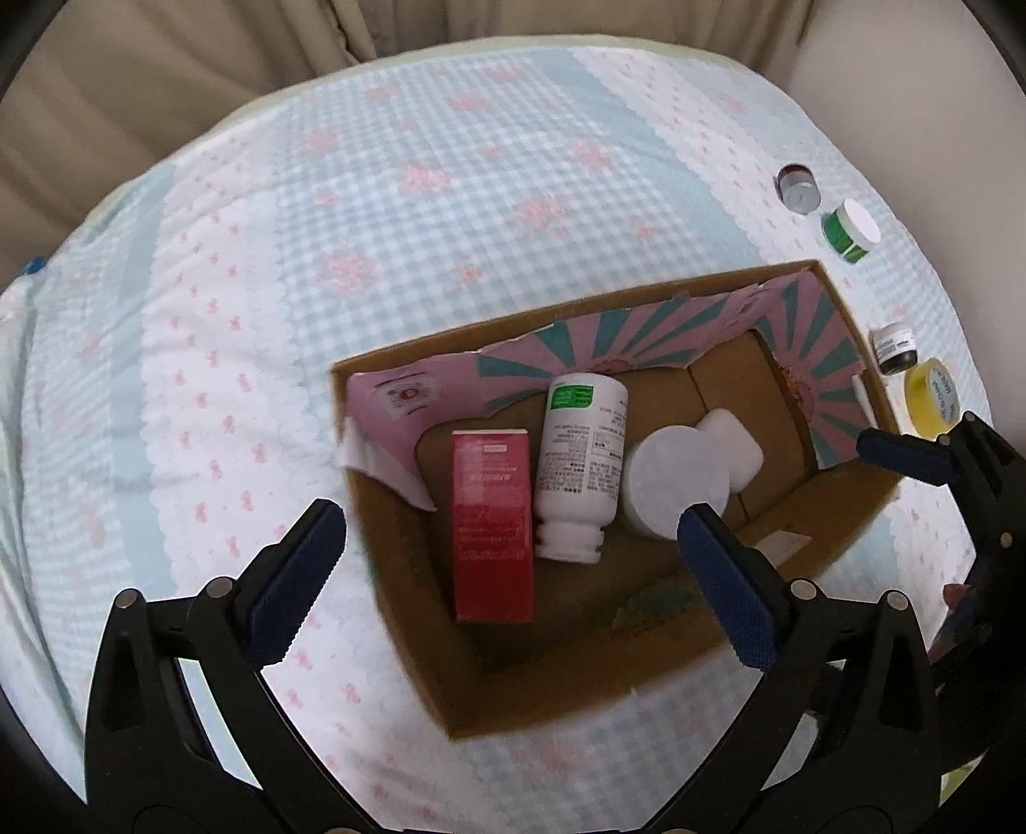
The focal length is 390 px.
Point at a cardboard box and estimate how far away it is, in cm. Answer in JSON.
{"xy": [625, 621], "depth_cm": 18.2}
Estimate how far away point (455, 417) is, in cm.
23.3
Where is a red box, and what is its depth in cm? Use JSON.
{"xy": [493, 539], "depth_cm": 19.0}
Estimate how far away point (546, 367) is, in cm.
21.5
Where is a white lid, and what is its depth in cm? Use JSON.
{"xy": [674, 470], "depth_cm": 21.1}
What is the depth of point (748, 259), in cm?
31.3
